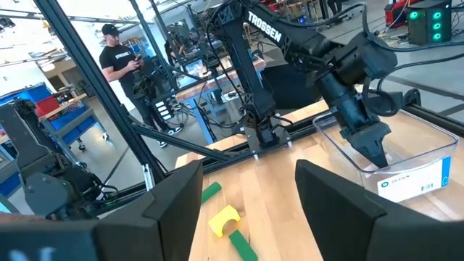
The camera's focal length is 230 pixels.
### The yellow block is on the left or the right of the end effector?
It's left for the yellow block.

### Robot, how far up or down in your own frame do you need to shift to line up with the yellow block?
294 mm down in the wrist view.

